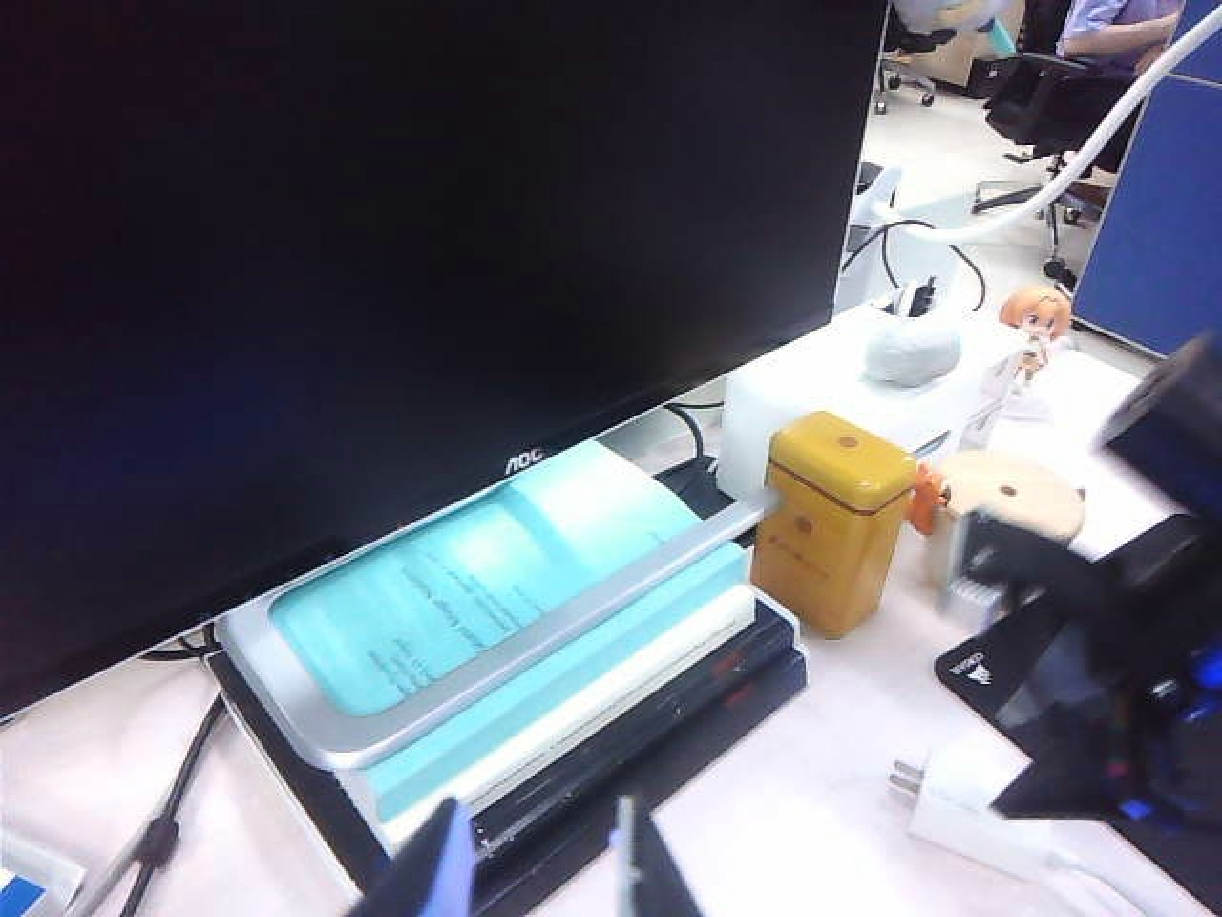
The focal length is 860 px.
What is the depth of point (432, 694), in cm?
42.1
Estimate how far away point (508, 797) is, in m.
0.436
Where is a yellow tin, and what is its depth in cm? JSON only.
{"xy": [833, 518], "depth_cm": 54.1}
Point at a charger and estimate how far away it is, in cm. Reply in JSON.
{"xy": [976, 805], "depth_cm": 49.6}
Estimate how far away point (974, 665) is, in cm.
57.2
